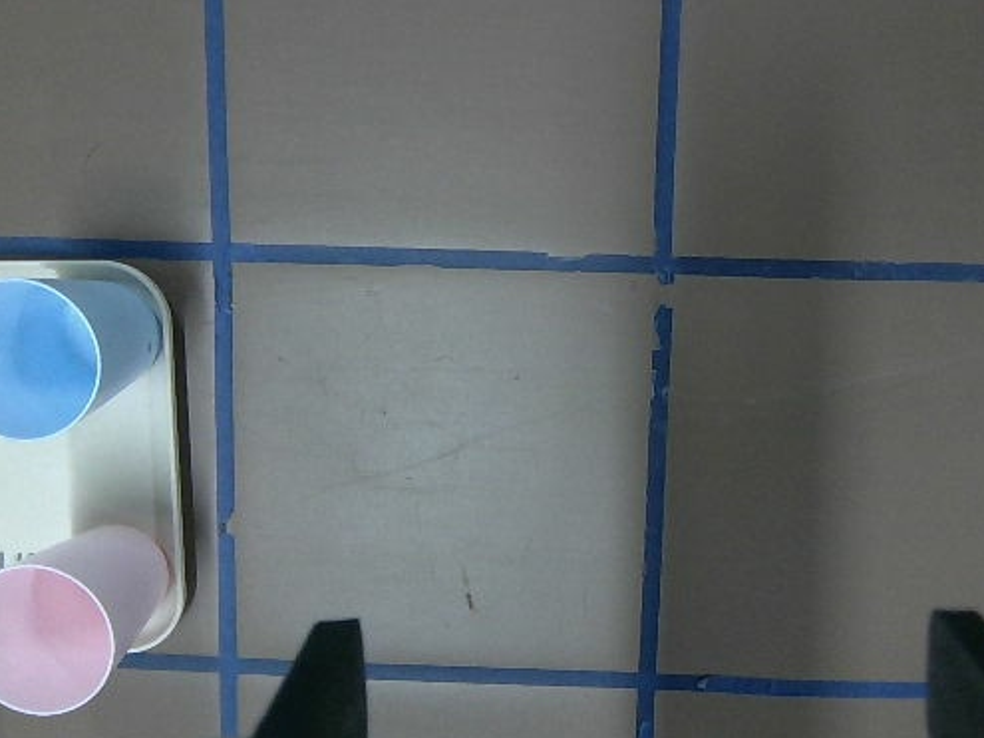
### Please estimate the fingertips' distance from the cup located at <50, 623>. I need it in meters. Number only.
0.433

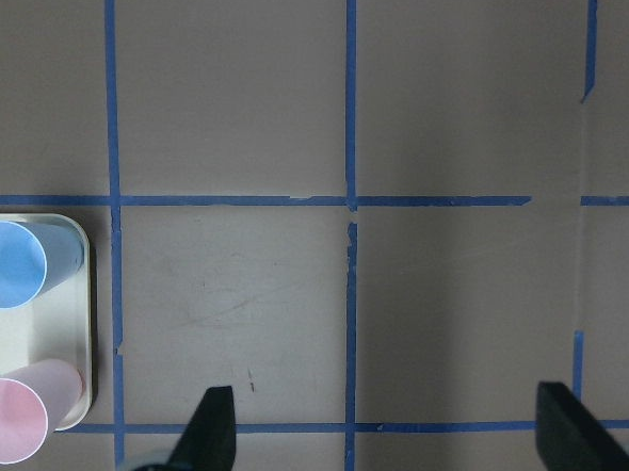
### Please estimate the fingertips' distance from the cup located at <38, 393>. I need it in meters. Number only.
0.390

